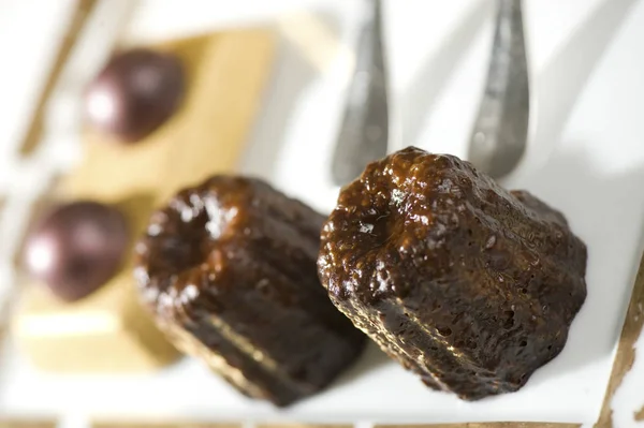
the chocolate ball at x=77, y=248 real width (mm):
25
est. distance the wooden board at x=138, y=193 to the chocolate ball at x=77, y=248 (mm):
20
